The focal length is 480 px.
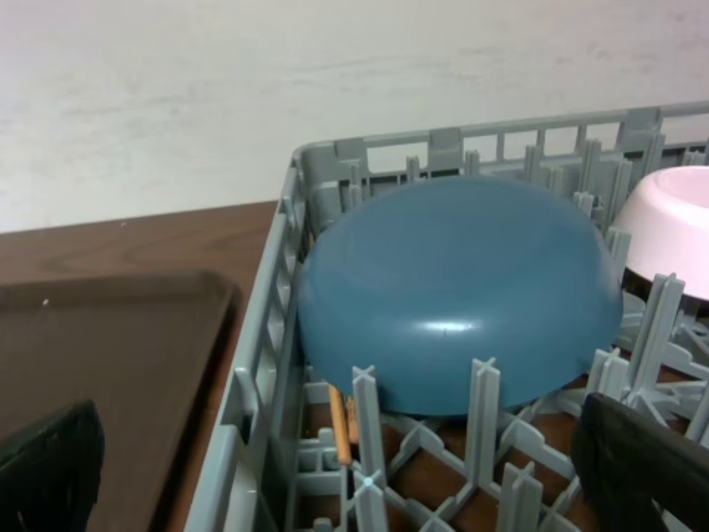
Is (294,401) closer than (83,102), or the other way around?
(294,401)

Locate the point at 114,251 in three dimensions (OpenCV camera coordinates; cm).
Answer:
(-27.7, -1.6, 53.6)

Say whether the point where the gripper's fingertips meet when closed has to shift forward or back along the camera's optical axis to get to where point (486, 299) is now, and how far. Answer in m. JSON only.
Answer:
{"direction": "forward", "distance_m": 0.141}

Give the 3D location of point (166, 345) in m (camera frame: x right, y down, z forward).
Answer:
(-0.154, 0.065, 0.384)

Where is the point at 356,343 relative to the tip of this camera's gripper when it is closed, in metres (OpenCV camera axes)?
(0.006, 0.006, 0.154)

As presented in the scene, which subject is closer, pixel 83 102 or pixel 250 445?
pixel 250 445

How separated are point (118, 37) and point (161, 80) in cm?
6.0

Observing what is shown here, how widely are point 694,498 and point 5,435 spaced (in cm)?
38.8

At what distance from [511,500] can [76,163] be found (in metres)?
0.613

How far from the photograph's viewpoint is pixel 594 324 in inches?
9.58

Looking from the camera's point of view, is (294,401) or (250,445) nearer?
(250,445)

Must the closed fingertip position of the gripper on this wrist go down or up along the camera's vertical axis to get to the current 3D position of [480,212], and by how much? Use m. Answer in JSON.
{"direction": "up", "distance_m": 0.067}

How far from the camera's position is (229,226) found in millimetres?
565

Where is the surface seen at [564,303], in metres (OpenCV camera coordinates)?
(0.101, 0.018, 0.237)

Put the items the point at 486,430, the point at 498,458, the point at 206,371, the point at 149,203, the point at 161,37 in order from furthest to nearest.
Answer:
the point at 149,203 > the point at 161,37 > the point at 206,371 > the point at 498,458 > the point at 486,430

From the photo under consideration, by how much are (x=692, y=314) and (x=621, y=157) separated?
0.696 feet

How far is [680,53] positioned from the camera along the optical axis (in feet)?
1.847

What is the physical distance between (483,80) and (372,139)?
0.590ft

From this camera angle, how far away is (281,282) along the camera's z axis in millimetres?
315

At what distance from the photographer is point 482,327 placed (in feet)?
0.753

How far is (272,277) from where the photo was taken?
0.919 feet

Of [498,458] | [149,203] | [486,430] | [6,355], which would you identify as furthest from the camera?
[149,203]

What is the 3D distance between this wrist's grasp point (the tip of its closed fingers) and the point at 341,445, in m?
0.184

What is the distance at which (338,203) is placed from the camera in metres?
0.500

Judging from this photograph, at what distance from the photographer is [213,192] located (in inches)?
24.00

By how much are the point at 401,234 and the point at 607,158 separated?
0.997 ft

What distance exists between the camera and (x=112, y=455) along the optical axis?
0.294 metres
